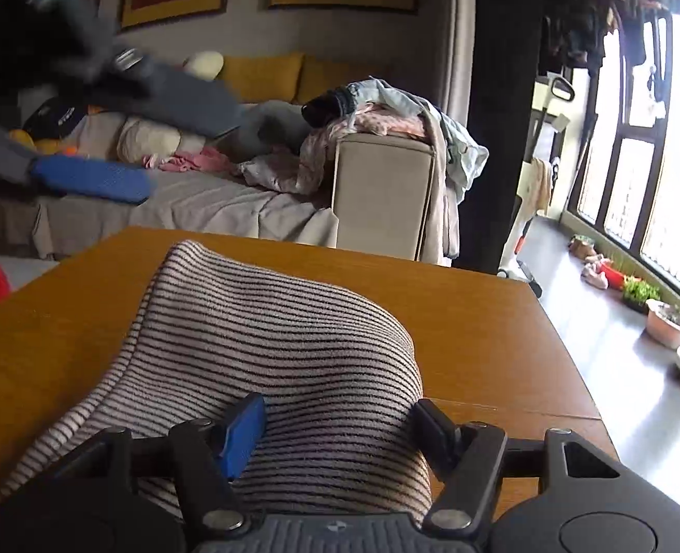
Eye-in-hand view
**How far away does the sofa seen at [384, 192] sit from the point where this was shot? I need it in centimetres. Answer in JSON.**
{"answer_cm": 93.4}

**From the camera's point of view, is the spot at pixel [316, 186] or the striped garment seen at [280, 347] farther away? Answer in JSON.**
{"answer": "spot at pixel [316, 186]"}

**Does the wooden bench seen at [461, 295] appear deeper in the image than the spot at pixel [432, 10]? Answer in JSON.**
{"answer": false}

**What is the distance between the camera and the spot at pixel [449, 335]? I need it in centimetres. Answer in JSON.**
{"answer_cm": 33.7}

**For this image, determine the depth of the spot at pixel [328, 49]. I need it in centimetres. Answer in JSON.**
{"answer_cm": 155.3}

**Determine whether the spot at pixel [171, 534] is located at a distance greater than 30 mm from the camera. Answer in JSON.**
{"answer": true}

